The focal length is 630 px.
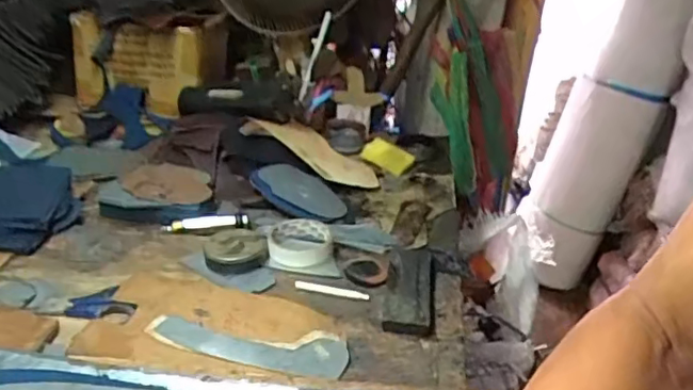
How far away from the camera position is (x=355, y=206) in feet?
3.24

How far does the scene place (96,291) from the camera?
0.74 metres

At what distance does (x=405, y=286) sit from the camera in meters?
0.73

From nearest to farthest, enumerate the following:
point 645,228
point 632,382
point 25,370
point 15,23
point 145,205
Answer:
point 632,382 < point 25,370 < point 145,205 < point 15,23 < point 645,228

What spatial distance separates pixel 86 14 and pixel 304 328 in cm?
77.2

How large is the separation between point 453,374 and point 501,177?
69.3cm

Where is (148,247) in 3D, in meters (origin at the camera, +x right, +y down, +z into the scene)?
(-0.264, 0.070, 0.841)

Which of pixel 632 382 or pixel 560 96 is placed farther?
pixel 560 96

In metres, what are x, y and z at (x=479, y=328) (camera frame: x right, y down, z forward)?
(0.233, 0.235, 1.106)

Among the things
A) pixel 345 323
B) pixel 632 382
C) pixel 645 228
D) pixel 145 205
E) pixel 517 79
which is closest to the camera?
pixel 632 382

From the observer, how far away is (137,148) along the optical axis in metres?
1.10

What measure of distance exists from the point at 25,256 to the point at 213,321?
293mm

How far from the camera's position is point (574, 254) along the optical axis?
215.7 centimetres

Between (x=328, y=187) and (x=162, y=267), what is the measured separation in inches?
12.51

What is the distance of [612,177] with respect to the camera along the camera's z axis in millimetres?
2073

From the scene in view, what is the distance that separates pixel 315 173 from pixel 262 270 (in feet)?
0.91

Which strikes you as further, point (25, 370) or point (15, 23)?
point (15, 23)

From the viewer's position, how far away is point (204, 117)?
107.4cm

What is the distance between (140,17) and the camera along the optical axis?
3.570ft

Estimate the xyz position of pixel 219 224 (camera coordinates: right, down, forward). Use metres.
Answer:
(-0.178, 0.041, 0.881)

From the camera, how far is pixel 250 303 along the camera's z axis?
2.337 ft

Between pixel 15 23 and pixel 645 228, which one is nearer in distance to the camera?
pixel 15 23

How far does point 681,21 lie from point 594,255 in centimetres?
79.1
